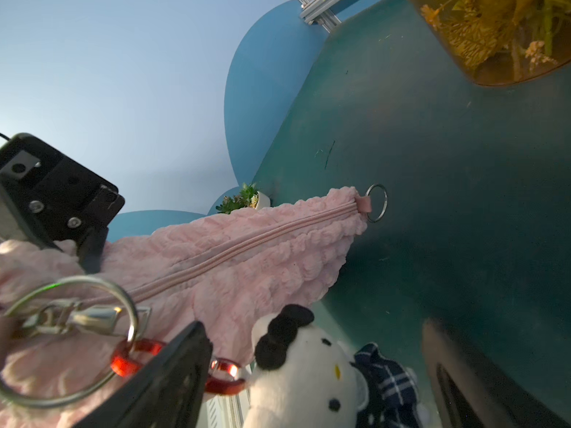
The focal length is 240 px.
Tell the distance of the fingers tips to the bag located at <262, 264>. Use centimetres. Digits only. 10.5
is it lined up with the decoration located at <299, 381> within 3 cm or not Nope.
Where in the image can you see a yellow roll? Not found.
